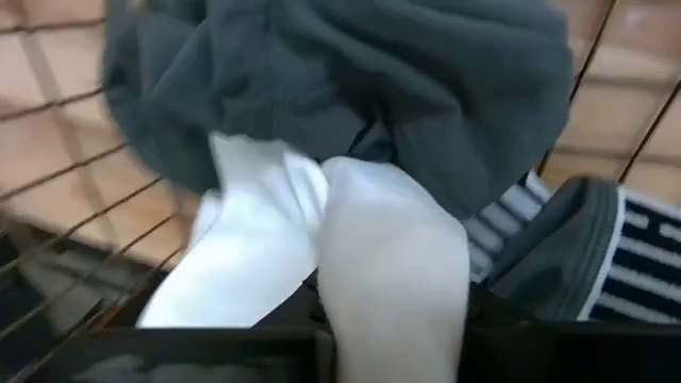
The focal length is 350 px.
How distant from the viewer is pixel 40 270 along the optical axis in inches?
10.12

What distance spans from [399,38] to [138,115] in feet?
0.287

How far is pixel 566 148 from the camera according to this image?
0.431 ft

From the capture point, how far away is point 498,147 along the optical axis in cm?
9.2

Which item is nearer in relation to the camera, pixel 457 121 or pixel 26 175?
pixel 457 121

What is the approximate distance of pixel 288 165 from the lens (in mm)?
108

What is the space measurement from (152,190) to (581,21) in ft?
0.709

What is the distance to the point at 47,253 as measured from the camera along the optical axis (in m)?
0.248

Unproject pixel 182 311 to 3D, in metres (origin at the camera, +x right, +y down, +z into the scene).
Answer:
(-0.056, 0.040, 0.116)

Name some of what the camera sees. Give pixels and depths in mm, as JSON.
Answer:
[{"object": "dark grey cloth", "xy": [351, 96], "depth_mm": 95}]

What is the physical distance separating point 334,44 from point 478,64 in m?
0.036

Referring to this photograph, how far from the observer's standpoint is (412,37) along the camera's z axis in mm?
84

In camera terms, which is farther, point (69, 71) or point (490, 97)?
point (69, 71)

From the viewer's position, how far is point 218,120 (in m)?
0.101

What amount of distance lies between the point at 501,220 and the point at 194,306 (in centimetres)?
11.0

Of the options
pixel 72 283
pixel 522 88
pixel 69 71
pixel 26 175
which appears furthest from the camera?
pixel 72 283

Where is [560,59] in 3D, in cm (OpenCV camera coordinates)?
(5.1, -3.2, 8.2)

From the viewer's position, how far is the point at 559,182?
0.457 feet
